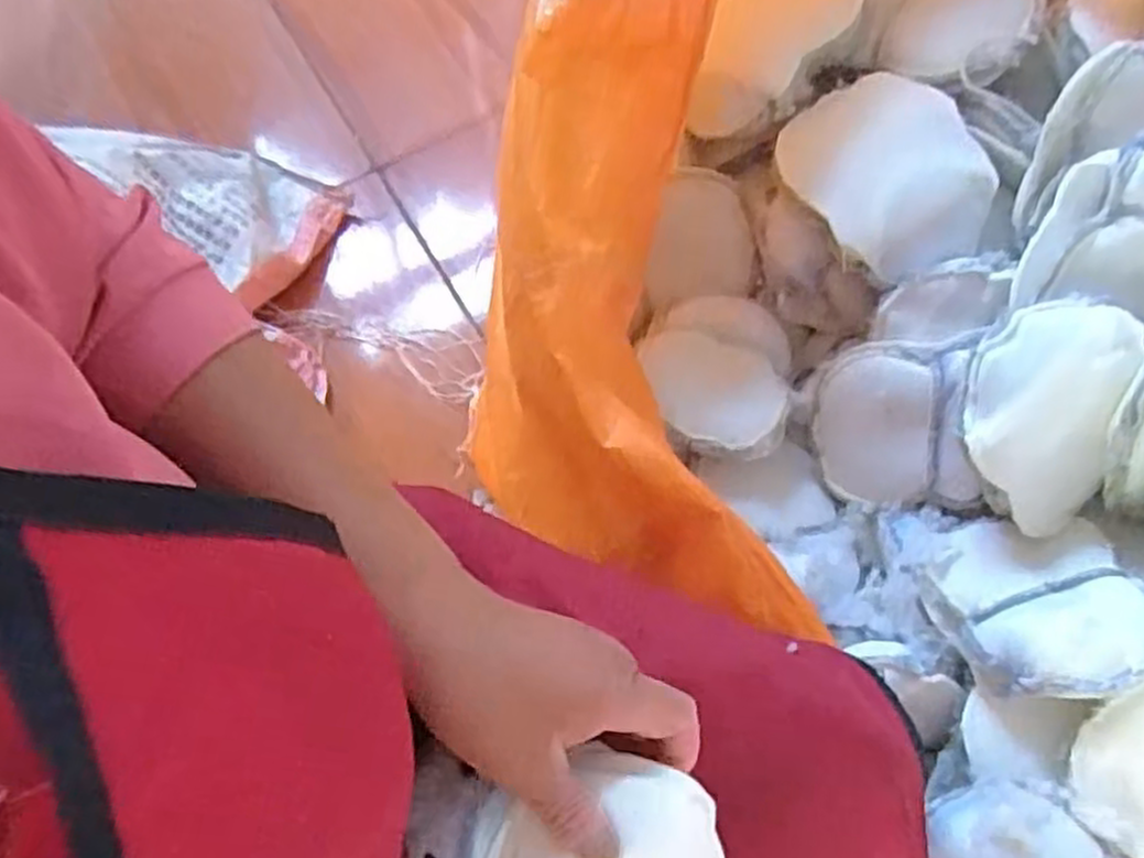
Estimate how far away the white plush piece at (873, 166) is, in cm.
68.9
